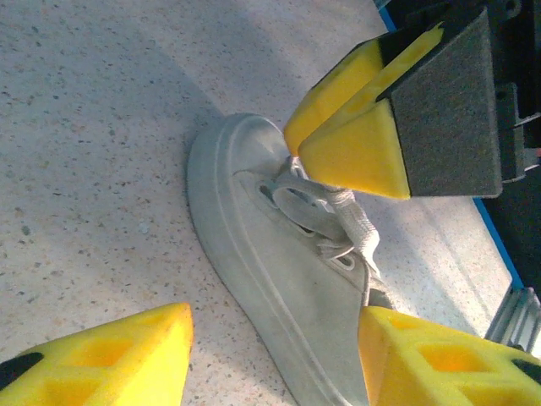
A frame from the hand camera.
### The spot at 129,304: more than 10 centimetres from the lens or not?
Yes

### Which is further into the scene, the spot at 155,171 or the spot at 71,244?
spot at 155,171

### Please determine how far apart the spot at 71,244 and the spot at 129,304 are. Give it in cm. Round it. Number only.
5

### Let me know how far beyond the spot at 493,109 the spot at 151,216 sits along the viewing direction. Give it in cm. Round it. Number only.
13

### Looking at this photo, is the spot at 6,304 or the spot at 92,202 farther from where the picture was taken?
spot at 92,202

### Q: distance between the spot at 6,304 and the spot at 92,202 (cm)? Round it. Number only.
7

